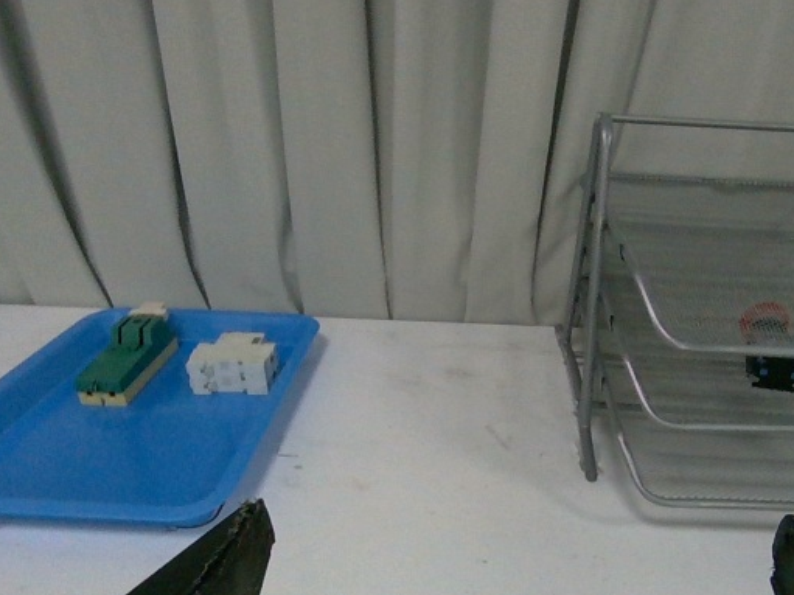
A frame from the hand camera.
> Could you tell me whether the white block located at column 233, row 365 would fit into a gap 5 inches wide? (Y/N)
Y
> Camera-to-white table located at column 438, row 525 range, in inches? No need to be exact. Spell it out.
eighteen inches
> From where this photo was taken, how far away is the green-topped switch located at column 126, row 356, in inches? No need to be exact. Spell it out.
twenty-four inches
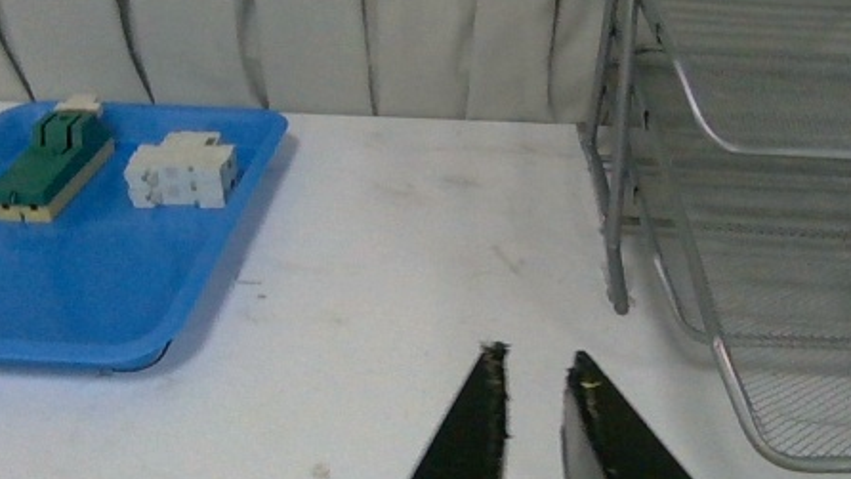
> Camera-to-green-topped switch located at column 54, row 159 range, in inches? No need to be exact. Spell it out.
twenty-four inches
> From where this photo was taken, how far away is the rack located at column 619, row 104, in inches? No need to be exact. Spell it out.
twenty inches
